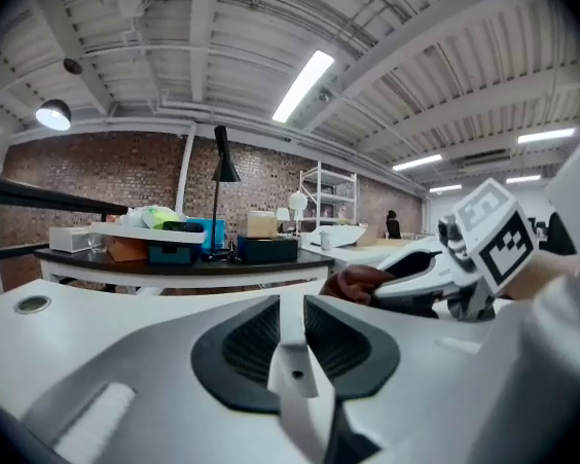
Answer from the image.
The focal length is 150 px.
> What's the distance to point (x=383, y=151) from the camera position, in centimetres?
340.9 cm
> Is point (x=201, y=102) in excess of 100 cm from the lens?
yes
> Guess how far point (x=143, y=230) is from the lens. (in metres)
0.345 m
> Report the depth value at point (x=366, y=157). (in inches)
128.8 in
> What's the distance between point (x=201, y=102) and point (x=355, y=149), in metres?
3.414 m
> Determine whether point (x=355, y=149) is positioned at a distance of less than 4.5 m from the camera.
yes
